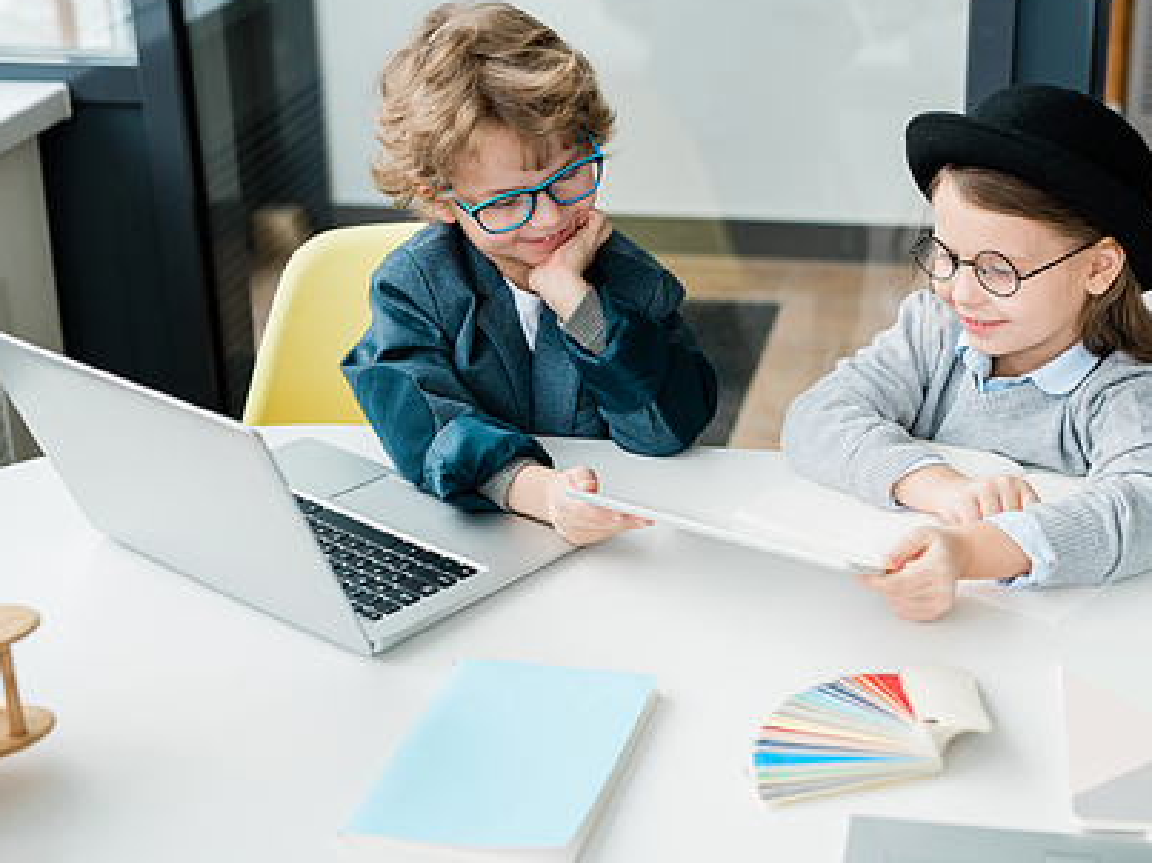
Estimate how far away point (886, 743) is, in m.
0.855
